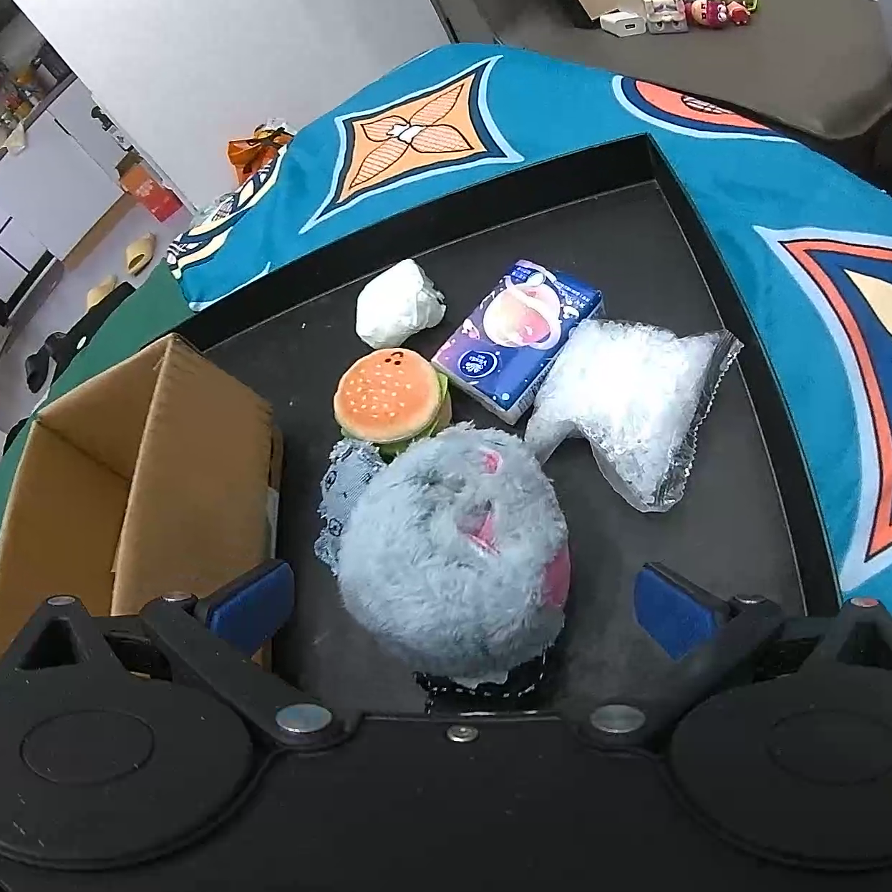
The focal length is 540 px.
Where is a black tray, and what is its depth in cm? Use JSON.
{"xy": [720, 308], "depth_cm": 22.0}
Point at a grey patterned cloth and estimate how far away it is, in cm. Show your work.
Position in the image: (344, 480)
Endpoints: (314, 552), (365, 442)
Size in pixels = √((365 - 314)² + (552 - 442)²) = 121 px
True size ≈ 5.8 cm
Distance = focal length · true size / size in pixels = 540 · 5.8 / 121 = 25.9 cm
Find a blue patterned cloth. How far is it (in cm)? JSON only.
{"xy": [878, 286], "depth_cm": 19.2}
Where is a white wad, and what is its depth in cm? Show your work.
Position in the image: (398, 304)
Endpoints: (356, 331), (433, 284)
Size in pixels = √((433 - 356)² + (331 - 284)²) = 90 px
True size ≈ 4.8 cm
Distance = focal length · true size / size in pixels = 540 · 4.8 / 90 = 28.8 cm
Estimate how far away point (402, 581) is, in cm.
14.7
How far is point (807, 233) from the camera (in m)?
0.219
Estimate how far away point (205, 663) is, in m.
0.065
